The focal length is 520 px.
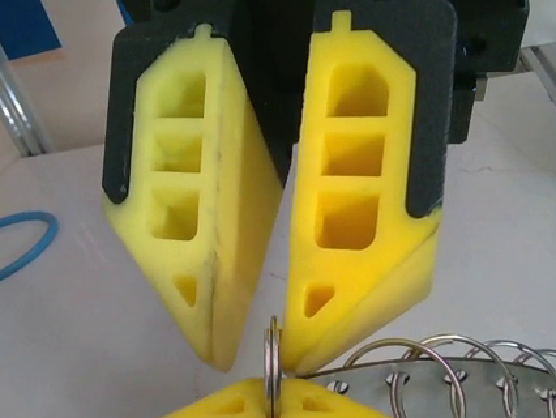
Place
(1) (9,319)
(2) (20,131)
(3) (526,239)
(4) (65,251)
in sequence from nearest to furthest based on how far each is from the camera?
1. (3) (526,239)
2. (1) (9,319)
3. (4) (65,251)
4. (2) (20,131)

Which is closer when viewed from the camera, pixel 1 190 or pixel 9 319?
pixel 9 319

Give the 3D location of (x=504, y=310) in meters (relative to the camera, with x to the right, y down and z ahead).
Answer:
(0.132, 0.059, 0.299)

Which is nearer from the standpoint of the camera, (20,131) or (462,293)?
(462,293)

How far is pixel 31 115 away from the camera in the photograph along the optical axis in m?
0.799

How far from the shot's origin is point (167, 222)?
10.6cm

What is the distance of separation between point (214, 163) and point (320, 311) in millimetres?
34

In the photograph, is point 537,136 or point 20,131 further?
point 20,131

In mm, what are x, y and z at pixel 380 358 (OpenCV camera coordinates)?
(58, 85, 291)

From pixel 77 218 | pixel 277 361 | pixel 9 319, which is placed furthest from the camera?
pixel 77 218

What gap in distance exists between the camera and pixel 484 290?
1.036 feet

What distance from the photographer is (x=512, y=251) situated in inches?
13.30

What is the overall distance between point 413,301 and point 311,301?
2.1 cm

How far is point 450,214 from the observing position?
386mm

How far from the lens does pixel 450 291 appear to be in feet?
1.055

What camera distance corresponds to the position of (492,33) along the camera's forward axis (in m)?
0.122

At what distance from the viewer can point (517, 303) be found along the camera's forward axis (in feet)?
0.986

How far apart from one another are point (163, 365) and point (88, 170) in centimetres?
39.5

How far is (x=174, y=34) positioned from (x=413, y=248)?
0.213 ft

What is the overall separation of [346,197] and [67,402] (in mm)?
303

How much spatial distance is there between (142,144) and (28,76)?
783 mm

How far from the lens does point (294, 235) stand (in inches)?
3.61

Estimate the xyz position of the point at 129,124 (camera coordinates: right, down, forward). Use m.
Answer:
(-0.030, -0.017, 0.105)
